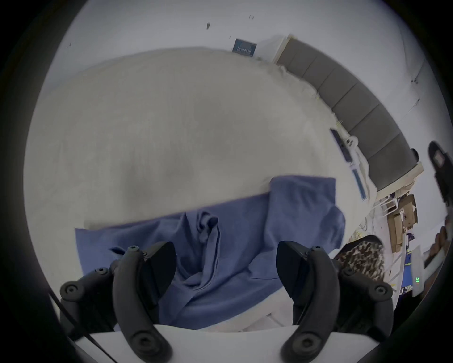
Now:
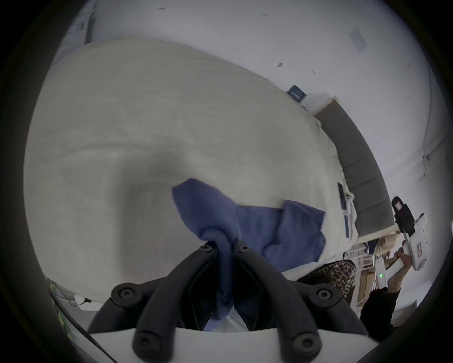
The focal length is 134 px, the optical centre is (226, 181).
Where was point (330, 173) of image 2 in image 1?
[315, 121]
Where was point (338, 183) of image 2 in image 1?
[331, 130]
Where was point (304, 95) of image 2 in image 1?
[254, 45]
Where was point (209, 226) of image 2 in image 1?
moved
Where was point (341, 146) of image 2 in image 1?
[318, 83]
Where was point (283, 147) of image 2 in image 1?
[209, 107]
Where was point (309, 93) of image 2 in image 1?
[259, 41]
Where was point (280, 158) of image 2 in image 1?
[200, 126]
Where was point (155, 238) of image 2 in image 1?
out of view
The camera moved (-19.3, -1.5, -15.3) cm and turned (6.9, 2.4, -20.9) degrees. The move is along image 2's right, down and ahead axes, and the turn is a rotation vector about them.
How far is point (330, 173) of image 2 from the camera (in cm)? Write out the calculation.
Same point in image 1: (315, 121)
Lens distortion: too large to triangulate
Depth ≈ 59.6 cm
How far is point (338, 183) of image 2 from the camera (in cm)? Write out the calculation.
Same point in image 1: (331, 130)
Lens distortion: too large to triangulate
Depth ≈ 62.6 cm
